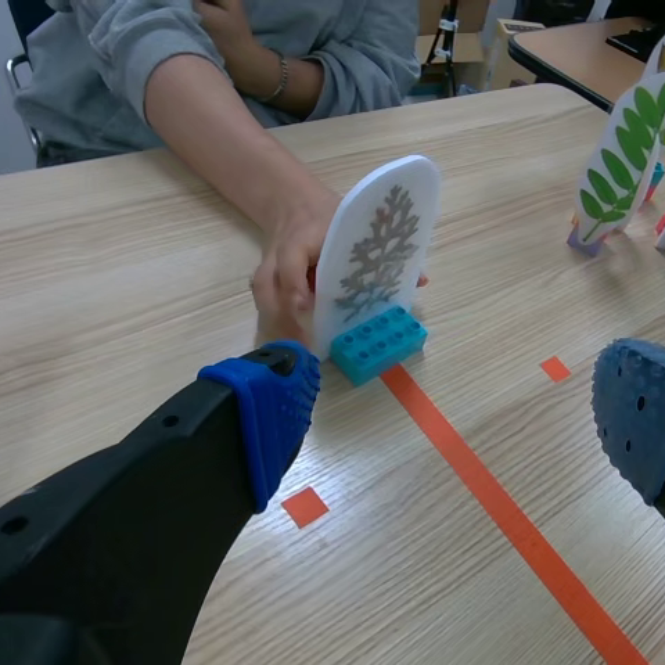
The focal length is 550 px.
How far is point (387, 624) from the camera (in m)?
0.286
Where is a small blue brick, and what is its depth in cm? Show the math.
Location: (388, 338)
Edges: (338, 365), (418, 324)
Size in pixels = sqrt((418 - 338)^2 + (365 - 324)^2) = 90 px
Real size ≈ 6.6 cm
Depth = focal length * real size / size in pixels = 550 * 6.6 / 90 = 40.3 cm
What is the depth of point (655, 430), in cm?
10.6
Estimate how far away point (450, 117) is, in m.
0.677
